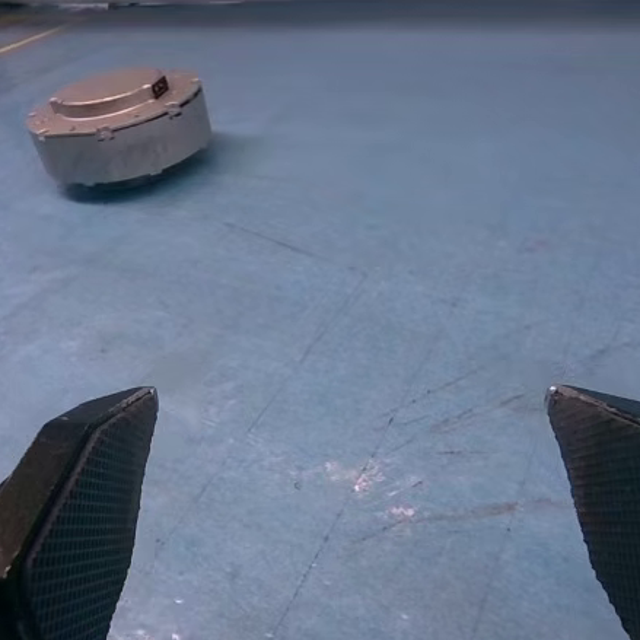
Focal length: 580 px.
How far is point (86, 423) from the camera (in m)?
0.079
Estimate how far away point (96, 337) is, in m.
0.237
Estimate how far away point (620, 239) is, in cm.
23.6
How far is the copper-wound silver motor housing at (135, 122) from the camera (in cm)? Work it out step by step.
Actual size ≈ 9.9 cm
Opposite edges: (36, 146), (205, 106)
Size in the image = √((205 − 36)² + (146 − 106)²) = 174 px
Depth = focal length × actual size / size in the image = 580 × 9.9 / 174 = 33.0 cm
